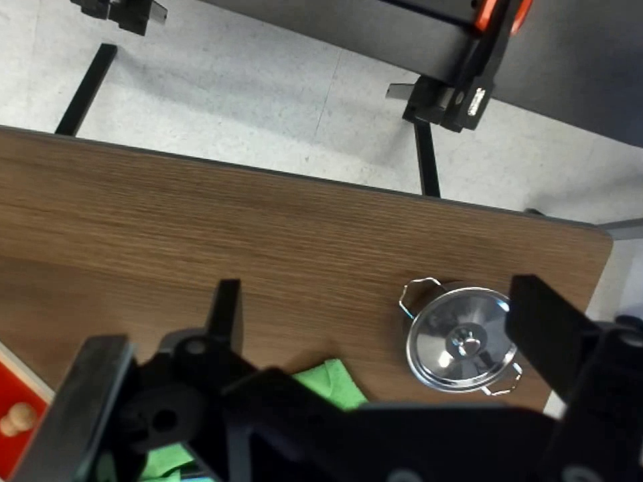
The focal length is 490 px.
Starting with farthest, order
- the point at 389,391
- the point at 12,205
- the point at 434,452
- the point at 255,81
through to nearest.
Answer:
the point at 255,81 > the point at 389,391 > the point at 12,205 > the point at 434,452

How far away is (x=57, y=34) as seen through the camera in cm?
101.9

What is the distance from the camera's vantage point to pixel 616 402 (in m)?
0.09

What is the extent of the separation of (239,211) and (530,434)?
0.34 metres

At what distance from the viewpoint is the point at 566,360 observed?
13.3 cm

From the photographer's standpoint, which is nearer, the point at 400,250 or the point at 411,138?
the point at 400,250

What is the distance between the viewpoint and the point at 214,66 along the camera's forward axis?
105.6cm

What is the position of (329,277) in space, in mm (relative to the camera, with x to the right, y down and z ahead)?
(6, 32, 437)

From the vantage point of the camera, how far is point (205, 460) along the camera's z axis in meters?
0.11

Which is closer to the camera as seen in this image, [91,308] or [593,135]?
[91,308]

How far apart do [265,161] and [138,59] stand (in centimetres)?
34.9

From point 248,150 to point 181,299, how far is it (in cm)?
73.9

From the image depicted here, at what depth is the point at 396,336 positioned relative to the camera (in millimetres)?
459

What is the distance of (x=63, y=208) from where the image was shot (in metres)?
0.40

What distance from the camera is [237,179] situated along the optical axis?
1.324ft

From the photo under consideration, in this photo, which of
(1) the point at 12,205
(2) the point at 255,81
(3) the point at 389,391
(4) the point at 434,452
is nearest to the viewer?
(4) the point at 434,452

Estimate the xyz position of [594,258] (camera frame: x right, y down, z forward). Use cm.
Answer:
(24.0, 1.5, 44.7)

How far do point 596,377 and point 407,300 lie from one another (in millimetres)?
353

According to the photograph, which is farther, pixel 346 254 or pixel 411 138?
pixel 411 138

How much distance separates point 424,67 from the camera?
0.39 metres

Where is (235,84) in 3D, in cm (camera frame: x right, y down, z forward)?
(-18.9, -34.5, 107.0)

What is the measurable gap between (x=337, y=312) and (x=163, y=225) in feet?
0.56

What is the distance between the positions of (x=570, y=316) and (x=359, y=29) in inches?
11.95
